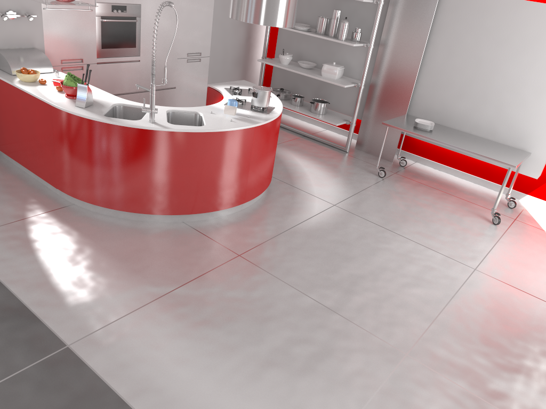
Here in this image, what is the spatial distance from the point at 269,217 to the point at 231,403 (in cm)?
219

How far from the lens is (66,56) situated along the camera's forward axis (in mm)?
5094

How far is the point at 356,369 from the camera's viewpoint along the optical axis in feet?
9.66

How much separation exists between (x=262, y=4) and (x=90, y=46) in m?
2.21

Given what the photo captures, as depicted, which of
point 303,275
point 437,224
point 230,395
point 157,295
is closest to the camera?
point 230,395

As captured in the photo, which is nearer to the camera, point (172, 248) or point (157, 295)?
point (157, 295)

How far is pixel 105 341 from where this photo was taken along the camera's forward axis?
2851 mm

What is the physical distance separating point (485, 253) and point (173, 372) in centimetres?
320

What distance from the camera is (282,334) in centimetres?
313

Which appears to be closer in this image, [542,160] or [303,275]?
[303,275]

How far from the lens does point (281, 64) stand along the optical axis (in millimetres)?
6690

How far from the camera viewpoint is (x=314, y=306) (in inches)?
135

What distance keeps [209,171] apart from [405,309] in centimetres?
195

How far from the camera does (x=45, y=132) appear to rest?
410 cm

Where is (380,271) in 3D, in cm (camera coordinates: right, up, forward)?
(91, -56, 398)

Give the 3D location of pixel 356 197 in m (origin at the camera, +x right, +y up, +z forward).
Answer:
(0.93, 0.08, 5.25)

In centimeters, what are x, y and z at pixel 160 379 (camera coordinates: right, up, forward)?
(-63, -99, 266)

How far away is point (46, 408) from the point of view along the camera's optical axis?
240cm

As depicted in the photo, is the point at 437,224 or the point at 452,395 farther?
the point at 437,224

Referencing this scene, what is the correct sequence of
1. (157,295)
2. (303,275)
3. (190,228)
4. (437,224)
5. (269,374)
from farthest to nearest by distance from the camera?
(437,224), (190,228), (303,275), (157,295), (269,374)

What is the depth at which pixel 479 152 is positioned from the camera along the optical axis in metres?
5.08

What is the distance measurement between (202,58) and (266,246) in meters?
3.65

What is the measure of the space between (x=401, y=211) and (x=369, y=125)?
71.6 inches
